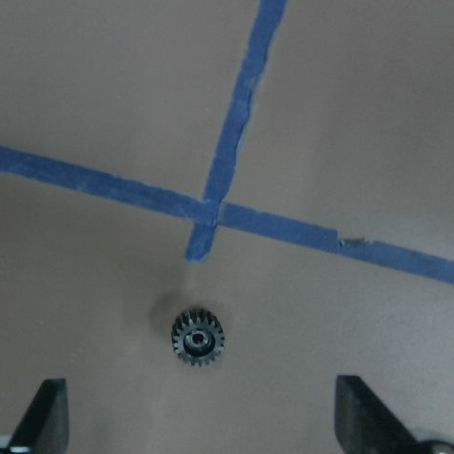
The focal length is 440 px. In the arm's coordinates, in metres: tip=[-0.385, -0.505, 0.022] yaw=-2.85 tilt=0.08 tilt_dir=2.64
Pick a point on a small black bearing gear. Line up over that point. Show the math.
Small black bearing gear: at (198, 336)
Going straight down, the gripper lands at: (190, 354)
Offset right in the picture ≈ 0.003 m
Offset up in the picture ≈ 0.007 m
Picture right, in the arm's axes = (cos(yaw), sin(yaw)) = (cos(-2.85), sin(-2.85)) = (-0.958, -0.287)
Picture up, in the arm's axes = (-sin(yaw), cos(yaw)) = (0.287, -0.958)
Move = offset right · picture right + offset up · picture up = 0.003 · (-0.958, -0.287) + 0.007 · (0.287, -0.958) = (-0.001, -0.008) m
Goal = tip + move = (-0.385, -0.505) + (-0.001, -0.008) = (-0.386, -0.513) m
Distance to move = √((-0.001)² + (-0.008)²) = 0.008 m
Lined up before moving (within 0.02 m)? 0.008 < 0.02, so yes
